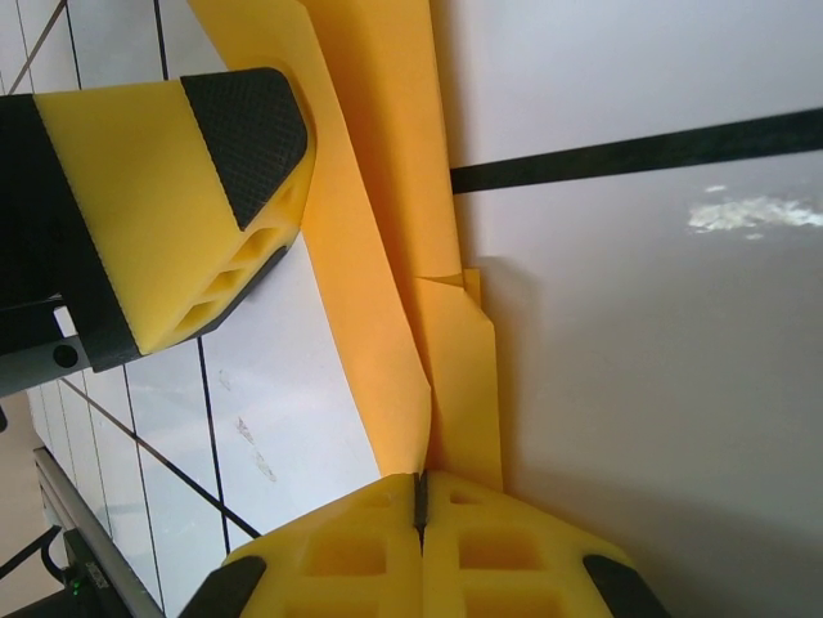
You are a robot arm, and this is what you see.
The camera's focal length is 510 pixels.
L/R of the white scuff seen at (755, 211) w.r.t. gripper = right
